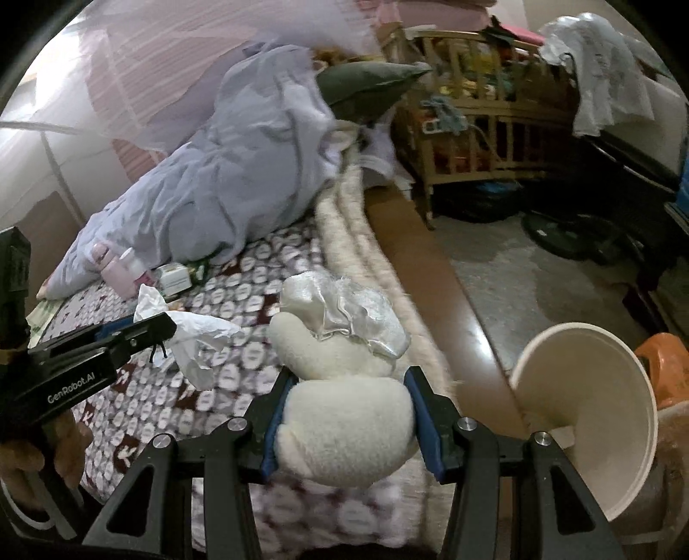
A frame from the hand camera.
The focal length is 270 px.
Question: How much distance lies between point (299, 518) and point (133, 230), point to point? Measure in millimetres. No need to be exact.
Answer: 680 mm or so.

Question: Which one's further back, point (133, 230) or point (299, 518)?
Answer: Point (133, 230) lies farther out.

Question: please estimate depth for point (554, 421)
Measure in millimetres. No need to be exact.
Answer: I'd estimate 359 mm.

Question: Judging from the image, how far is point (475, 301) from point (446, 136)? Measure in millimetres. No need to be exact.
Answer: Estimated: 605 mm.

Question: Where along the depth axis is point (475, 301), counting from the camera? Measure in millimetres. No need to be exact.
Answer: The depth is 780 mm.

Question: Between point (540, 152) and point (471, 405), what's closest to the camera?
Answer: Looks like point (471, 405).

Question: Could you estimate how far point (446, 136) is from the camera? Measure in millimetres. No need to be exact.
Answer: Roughly 777 mm from the viewpoint.

